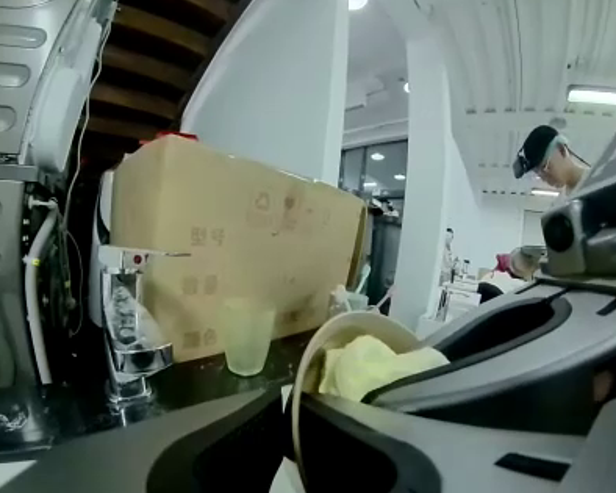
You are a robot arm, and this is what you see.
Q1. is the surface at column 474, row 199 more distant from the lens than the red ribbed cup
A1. I don't see the red ribbed cup anywhere in the frame.

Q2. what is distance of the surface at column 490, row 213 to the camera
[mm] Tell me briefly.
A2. Approximately 4503 millimetres.

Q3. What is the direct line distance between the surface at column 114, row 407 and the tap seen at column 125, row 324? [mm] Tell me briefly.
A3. Looks like 122 millimetres.

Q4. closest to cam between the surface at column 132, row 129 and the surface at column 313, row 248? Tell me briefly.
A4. The surface at column 313, row 248.

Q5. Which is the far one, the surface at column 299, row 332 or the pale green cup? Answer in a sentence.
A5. I'd go with the surface at column 299, row 332.

